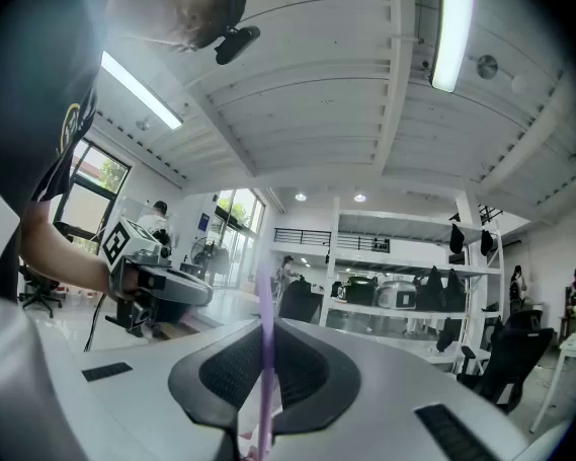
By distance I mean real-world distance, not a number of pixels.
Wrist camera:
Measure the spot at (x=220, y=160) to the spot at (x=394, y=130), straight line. 8.3 feet
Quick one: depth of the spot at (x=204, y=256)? 11.4 feet
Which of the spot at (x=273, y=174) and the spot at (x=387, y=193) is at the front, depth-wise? the spot at (x=273, y=174)
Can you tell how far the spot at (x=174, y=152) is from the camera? 7.2 feet
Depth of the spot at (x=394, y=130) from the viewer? 4.2 feet
